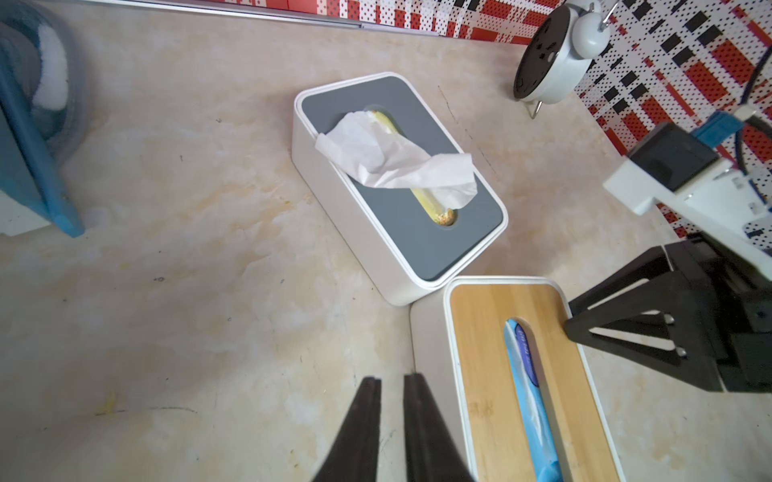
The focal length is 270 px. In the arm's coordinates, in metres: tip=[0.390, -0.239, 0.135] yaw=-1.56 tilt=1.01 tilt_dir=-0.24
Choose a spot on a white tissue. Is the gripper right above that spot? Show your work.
White tissue: pixel (374, 154)
Where the gripper would land: (329, 393)
Offset right in the picture ≈ 0.005 m
Offset up in the picture ≈ 0.145 m
Picture right, in the arm's axes = (cos(yaw), sin(yaw)) = (cos(-1.56), sin(-1.56)) = (0.011, -1.000)
Picture up, in the arm's axes = (-sin(yaw), cos(yaw)) = (1.000, 0.011)
Move = offset right × picture right + offset up × picture up = 0.005 × (0.011, -1.000) + 0.145 × (1.000, 0.011) = (0.145, -0.003) m
Goal = tip + move = (0.390, -0.239) + (0.145, -0.003) = (0.535, -0.242) m
Distance to move = √(0.145² + (-0.003)²) = 0.145 m
Lined up (within 0.02 m)? 0.145 ≥ 0.02, so no
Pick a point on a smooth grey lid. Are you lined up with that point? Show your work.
Smooth grey lid: pixel (432, 245)
Where the gripper would land: (329, 393)
Offset right in the picture ≈ 0.057 m
Offset up in the picture ≈ 0.092 m
Picture right, in the arm's axes = (cos(yaw), sin(yaw)) = (cos(-1.56), sin(-1.56)) = (0.011, -1.000)
Picture up, in the arm's axes = (-sin(yaw), cos(yaw)) = (1.000, 0.011)
Move = offset right × picture right + offset up × picture up = 0.057 × (0.011, -1.000) + 0.092 × (1.000, 0.011) = (0.093, -0.056) m
Goal = tip + move = (0.390, -0.239) + (0.093, -0.056) = (0.483, -0.295) m
Distance to move = √(0.093² + (-0.056)²) = 0.109 m
Lined up (within 0.02 m)? 0.109 ≥ 0.02, so no
